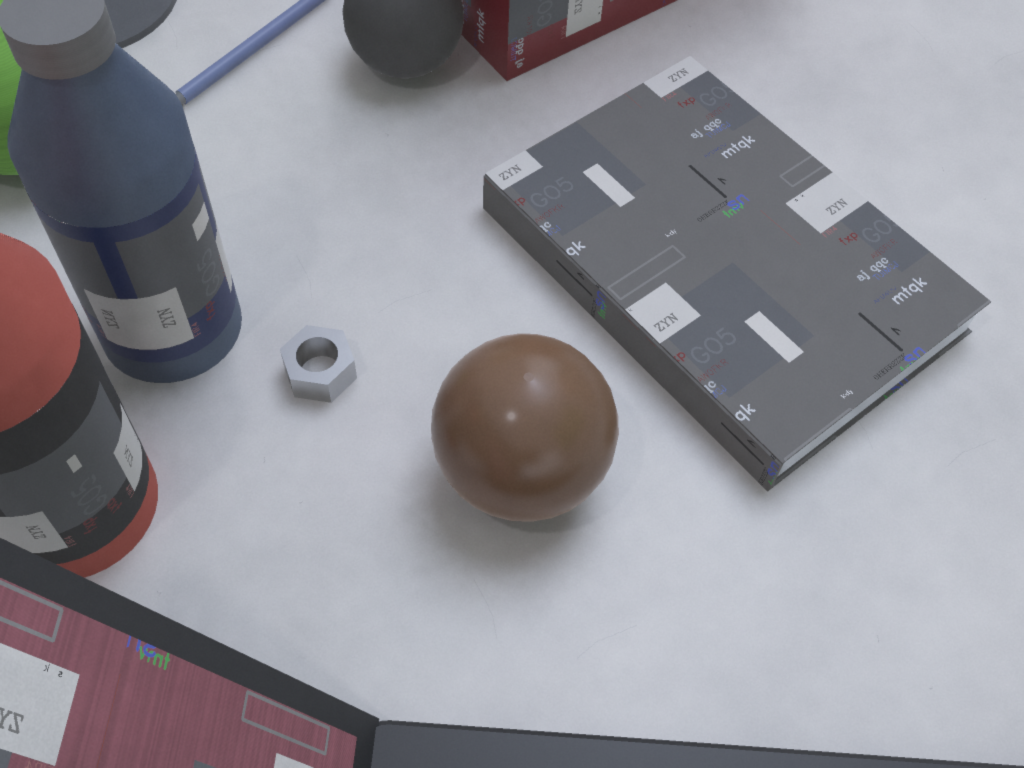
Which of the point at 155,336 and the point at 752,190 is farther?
the point at 752,190

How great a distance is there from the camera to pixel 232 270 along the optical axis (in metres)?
0.486

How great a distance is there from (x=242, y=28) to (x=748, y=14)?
251 mm

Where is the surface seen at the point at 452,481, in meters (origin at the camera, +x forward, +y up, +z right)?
(0.400, -0.034, -0.021)

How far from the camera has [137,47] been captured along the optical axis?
1.821 ft

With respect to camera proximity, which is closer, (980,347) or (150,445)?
(150,445)

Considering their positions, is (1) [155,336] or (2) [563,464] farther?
(1) [155,336]

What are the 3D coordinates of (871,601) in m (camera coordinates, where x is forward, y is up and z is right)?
(0.416, -0.078, 0.129)

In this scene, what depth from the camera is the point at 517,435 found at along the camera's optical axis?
37.8cm

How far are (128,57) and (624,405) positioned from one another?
0.220 meters

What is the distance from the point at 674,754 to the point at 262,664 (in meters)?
0.136

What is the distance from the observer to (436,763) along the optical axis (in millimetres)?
369

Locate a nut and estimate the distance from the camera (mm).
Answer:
[311, 348], 458 mm

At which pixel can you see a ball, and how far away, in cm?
(524,427), 37.8 cm

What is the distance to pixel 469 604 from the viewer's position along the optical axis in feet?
1.347

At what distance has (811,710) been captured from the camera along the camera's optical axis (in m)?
0.394

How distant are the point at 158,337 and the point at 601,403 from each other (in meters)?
0.168

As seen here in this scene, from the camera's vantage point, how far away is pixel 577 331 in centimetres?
47.5

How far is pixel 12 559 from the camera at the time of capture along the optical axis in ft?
0.890
